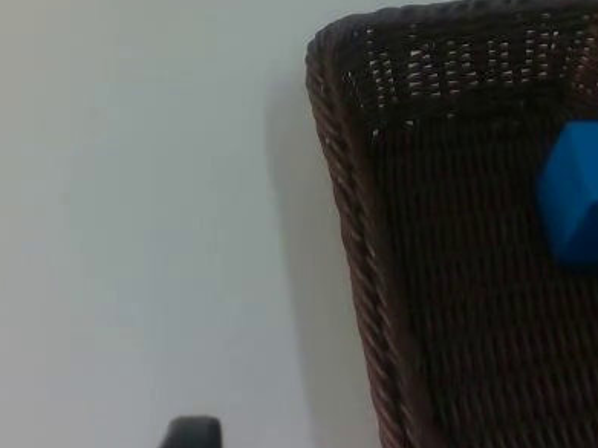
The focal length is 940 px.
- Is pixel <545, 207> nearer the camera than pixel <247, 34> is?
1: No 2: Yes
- 2
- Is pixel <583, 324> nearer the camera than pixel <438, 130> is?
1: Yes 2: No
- 1
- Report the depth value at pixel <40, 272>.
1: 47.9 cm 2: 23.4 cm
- 1
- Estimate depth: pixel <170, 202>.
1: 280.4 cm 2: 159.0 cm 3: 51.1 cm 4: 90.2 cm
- 3
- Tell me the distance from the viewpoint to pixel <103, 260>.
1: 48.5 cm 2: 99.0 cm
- 1
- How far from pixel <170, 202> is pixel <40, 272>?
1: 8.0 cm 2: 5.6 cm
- 1
